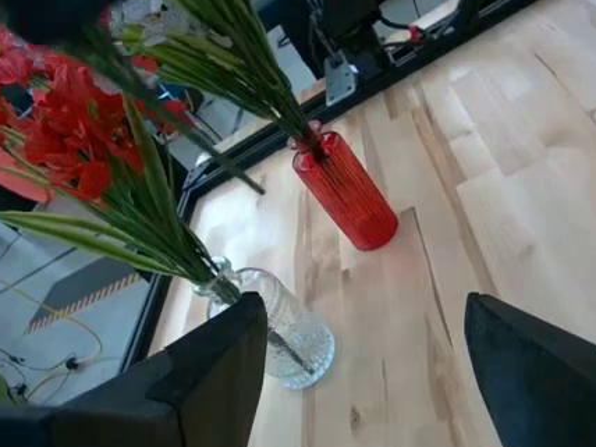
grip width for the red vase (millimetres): 50
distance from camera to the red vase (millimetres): 405
